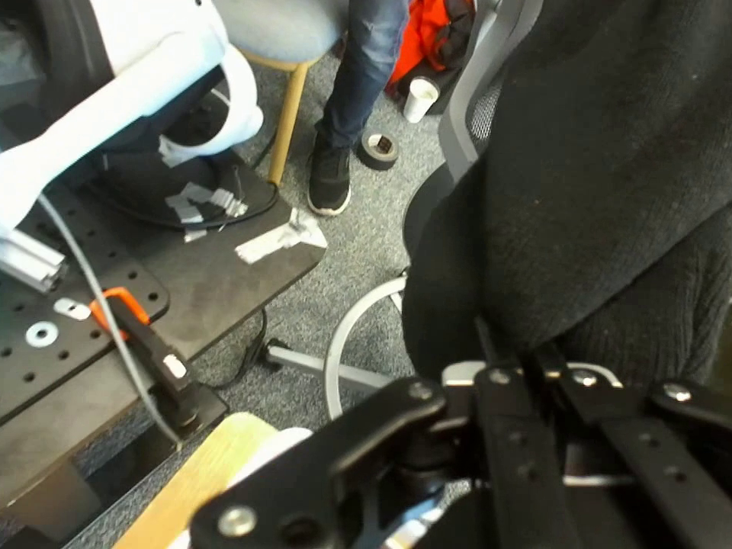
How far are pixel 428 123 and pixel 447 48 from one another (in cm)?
26.8

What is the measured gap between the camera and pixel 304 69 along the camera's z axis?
1204mm

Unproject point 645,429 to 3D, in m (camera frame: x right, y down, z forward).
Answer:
(0.050, 0.028, 0.097)

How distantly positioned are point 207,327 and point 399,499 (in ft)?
1.285

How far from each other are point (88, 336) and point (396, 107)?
153.9cm

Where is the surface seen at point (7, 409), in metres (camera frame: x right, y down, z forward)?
(-0.247, 0.093, 0.407)

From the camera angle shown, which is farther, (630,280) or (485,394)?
(630,280)

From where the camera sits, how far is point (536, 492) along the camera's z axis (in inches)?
3.21

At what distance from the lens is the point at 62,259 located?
0.440 metres

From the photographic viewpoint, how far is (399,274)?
1520 mm

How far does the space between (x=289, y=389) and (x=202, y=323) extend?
32.02 inches

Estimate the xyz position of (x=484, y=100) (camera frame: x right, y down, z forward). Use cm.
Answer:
(10.8, -15.9, 50.3)

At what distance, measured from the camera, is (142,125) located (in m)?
0.412

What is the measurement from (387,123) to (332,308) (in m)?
0.697

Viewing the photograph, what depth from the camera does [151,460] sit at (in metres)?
1.062

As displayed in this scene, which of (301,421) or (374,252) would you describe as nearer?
(301,421)

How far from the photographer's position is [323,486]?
92 mm

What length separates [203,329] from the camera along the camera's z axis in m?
0.483

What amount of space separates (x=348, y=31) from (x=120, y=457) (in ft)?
3.239

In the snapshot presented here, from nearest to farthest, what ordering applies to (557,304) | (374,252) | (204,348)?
1. (557,304)
2. (204,348)
3. (374,252)

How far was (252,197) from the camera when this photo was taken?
1.834 feet

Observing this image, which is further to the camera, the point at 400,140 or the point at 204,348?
the point at 400,140

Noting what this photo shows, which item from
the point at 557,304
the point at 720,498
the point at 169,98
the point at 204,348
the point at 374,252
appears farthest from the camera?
the point at 374,252
